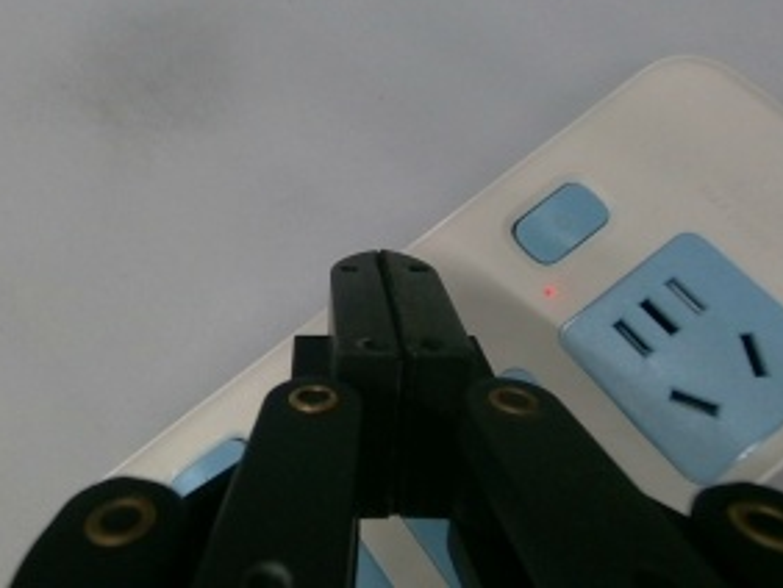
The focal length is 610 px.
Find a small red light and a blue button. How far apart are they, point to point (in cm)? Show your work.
Small red light: at (551, 292), depth: about 11.4 cm
Blue button: at (562, 220), depth: about 11.9 cm
Gap in the image plane: about 1.5 cm
Depth gap = 11.9 - 11.4 = 0.5 cm
Total distance = sqrt(gap in the image plane^2 + depth gap^2) = sqrt(1.5^2 + 0.5^2) = 1.6 cm
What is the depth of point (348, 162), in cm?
16.4
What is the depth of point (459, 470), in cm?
7.3
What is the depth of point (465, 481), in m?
0.071
